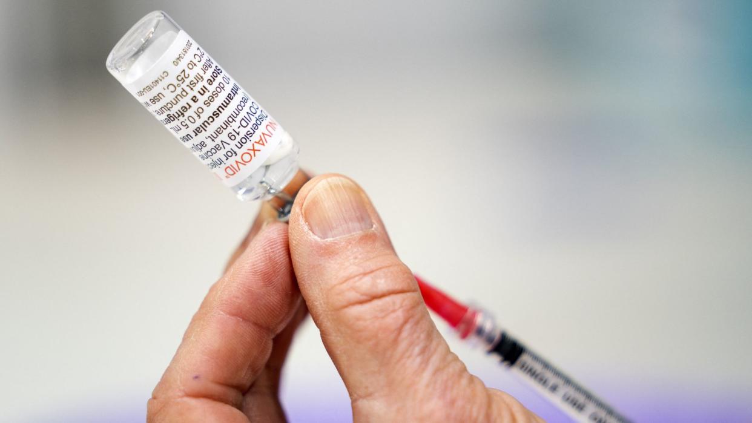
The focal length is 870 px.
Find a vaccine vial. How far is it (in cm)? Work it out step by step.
Location: (204, 108)
Edge pixels: (126, 33), (284, 186)
Apparent span = √((284 − 126)² + (186 − 33)²) = 220 px
True span ≈ 4.9 cm
Distance = focal length × true span ÷ apparent span = 870 × 4.9 ÷ 220 = 19.4 cm
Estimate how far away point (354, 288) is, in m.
0.186
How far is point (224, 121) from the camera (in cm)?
19.2
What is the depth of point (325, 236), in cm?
19.5
